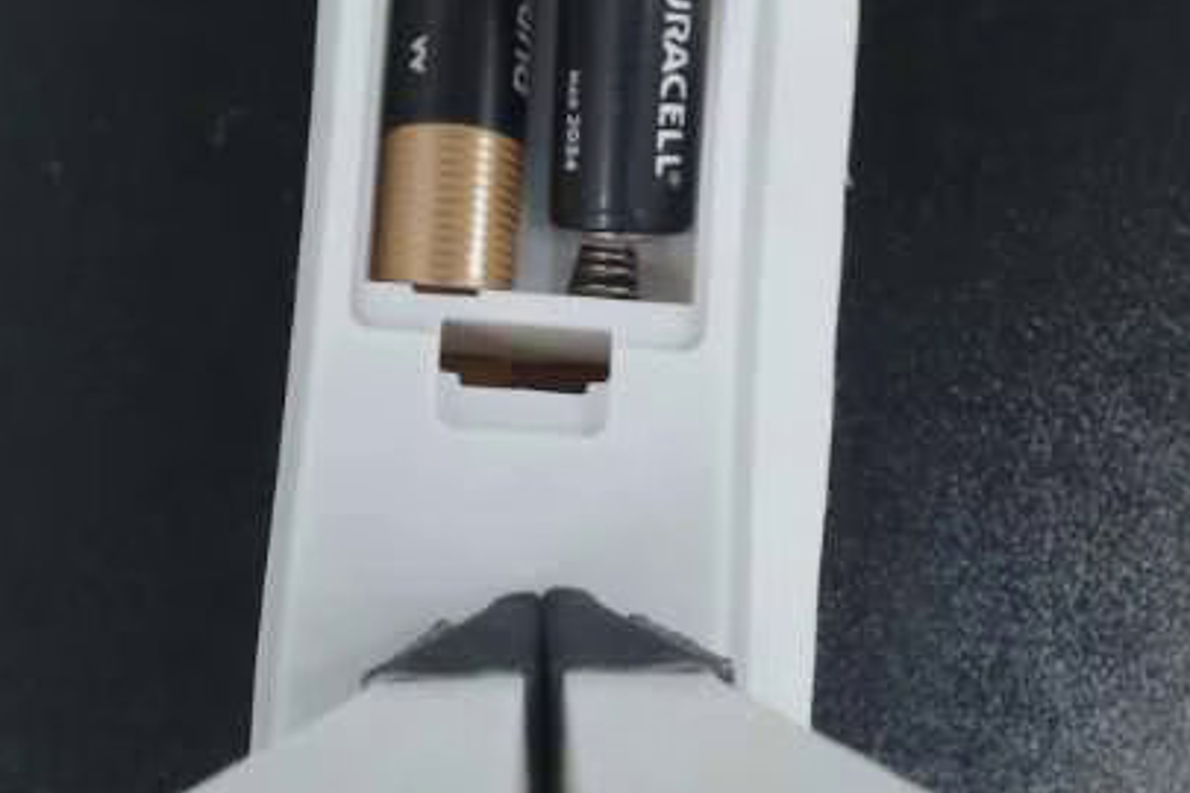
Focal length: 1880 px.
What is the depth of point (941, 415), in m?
0.191
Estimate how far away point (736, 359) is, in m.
0.171
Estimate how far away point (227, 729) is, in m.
0.187
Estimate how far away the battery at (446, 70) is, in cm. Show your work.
Physical size ≈ 1.4 cm
Endpoints: (384, 66), (534, 76)
Size in pixels = √((534 − 384)² + (76 − 66)²) = 150 px
Distance = focal length × physical size ÷ size in pixels = 1880 × 1.4 ÷ 150 = 17.5 cm
